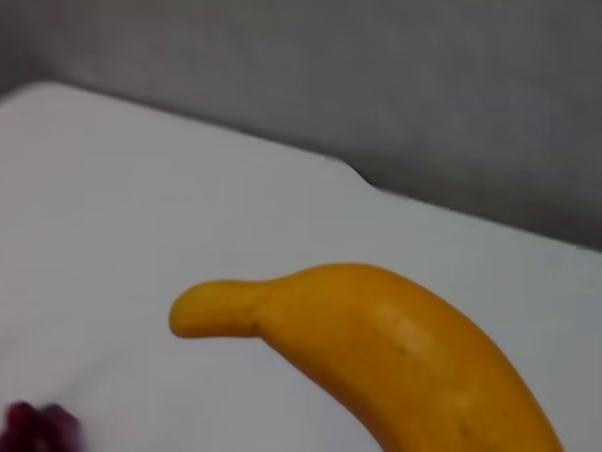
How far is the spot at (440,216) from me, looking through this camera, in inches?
23.8 in

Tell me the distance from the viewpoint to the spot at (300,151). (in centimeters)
71.8 cm

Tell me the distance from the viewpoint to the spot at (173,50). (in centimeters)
76.5 cm

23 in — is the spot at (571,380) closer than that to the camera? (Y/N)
Y

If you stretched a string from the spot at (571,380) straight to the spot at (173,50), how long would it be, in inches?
19.2 in

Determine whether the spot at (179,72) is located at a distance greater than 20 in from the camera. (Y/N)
Y

